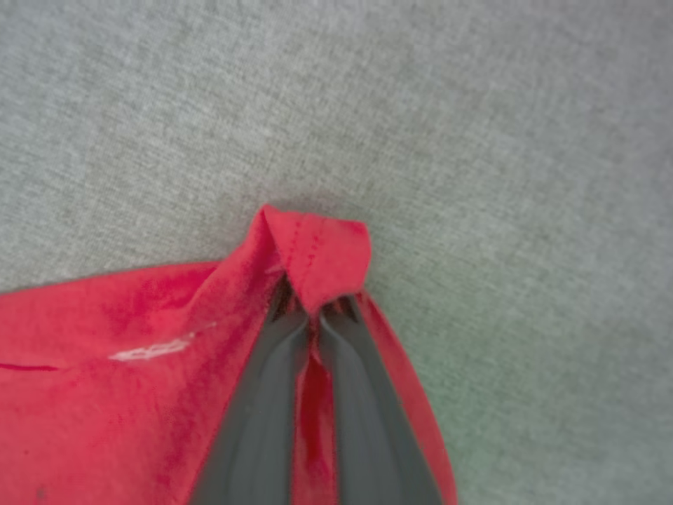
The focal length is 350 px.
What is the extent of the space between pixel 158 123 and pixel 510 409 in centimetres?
13.5

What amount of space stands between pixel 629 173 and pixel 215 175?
0.407ft

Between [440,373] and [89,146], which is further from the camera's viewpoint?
[440,373]

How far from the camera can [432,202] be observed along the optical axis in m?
0.097

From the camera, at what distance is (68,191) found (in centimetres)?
8.1

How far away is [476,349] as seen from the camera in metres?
0.108

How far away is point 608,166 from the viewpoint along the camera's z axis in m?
0.108

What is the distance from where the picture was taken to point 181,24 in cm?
7.8

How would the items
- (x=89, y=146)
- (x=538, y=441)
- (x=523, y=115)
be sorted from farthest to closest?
(x=538, y=441)
(x=523, y=115)
(x=89, y=146)

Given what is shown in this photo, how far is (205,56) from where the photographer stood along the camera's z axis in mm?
80

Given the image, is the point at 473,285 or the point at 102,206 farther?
the point at 473,285

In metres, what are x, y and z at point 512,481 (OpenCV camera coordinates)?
(0.062, 0.080, 0.122)

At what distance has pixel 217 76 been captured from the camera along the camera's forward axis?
81mm

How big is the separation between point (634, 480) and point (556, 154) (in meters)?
0.132

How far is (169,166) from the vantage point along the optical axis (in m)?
0.083

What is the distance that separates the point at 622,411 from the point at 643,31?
0.413 ft

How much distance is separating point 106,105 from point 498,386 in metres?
0.137

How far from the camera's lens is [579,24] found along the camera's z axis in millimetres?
99

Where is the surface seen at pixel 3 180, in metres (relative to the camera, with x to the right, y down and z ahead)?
(-0.085, -0.018, 0.078)

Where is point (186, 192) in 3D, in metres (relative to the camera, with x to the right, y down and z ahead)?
(-0.038, -0.015, 0.084)

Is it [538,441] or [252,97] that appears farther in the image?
[538,441]

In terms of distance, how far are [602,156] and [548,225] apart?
0.088 feet

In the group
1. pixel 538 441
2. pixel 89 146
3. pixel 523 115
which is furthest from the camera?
pixel 538 441
